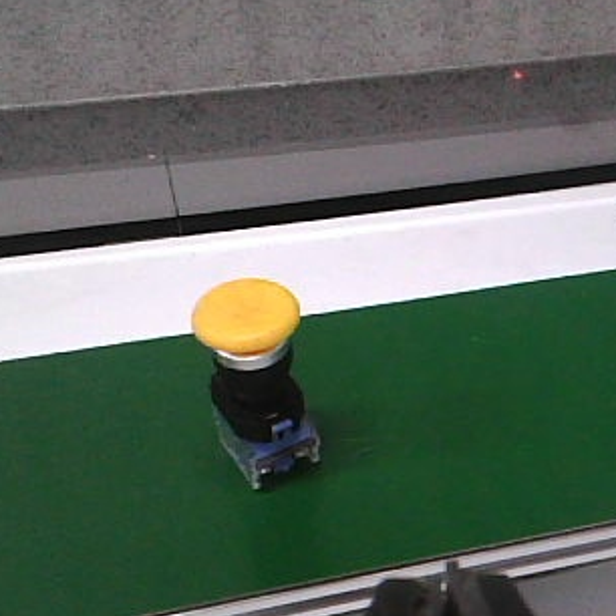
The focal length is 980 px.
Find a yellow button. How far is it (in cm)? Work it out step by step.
Pixel: (246, 317)
Endpoints: (194, 316), (298, 316)
Apparent size = 298 - 194 = 104 px
Actual size: about 3.5 cm
Depth = focal length * actual size / apparent size = 980 * 3.5 / 104 = 33.0 cm
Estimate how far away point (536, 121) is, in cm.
61.7
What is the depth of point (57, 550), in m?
0.364
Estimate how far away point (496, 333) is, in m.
0.451
